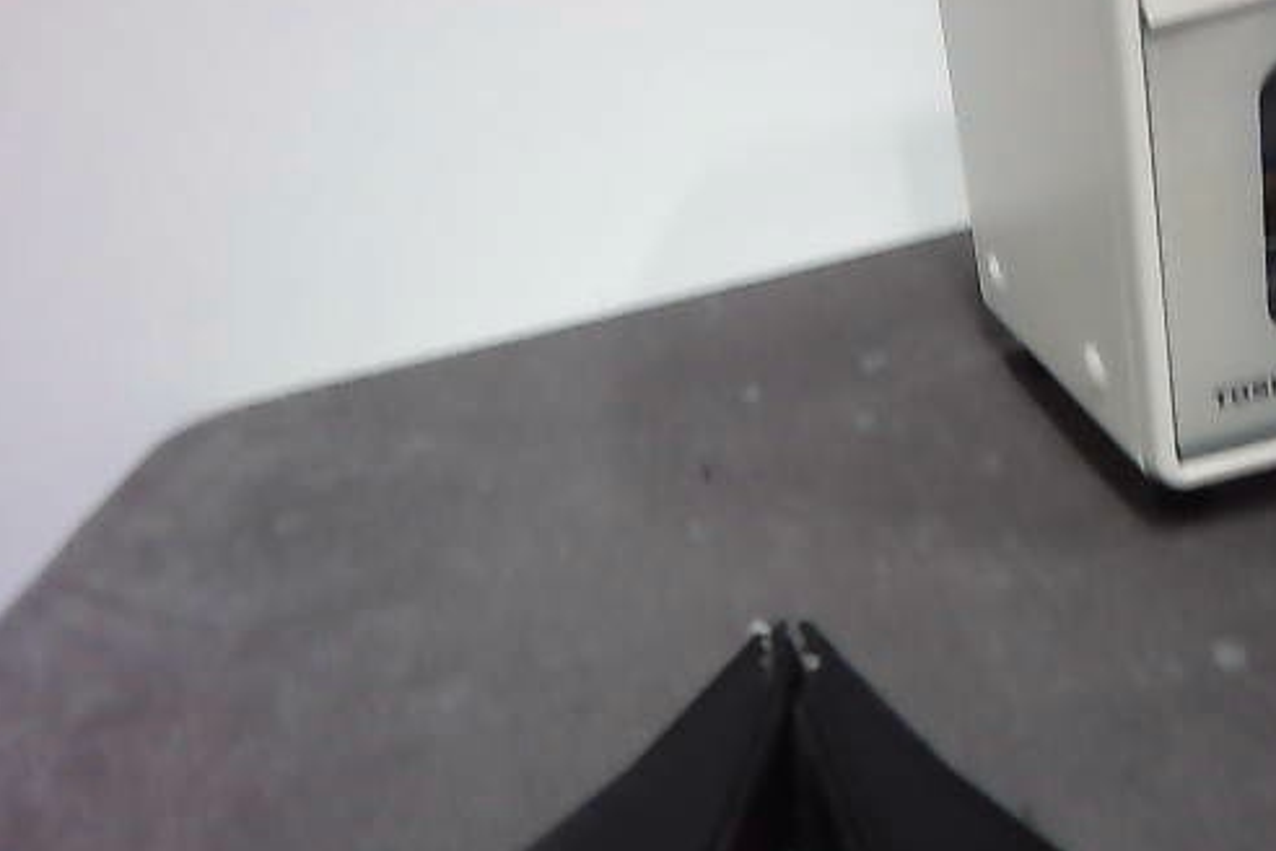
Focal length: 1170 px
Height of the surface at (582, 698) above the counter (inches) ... 0
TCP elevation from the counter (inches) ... 6
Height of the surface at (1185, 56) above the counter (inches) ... 6
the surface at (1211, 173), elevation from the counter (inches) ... 5
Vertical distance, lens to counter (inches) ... 9
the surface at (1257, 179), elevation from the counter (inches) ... 5
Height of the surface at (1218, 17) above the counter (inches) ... 7
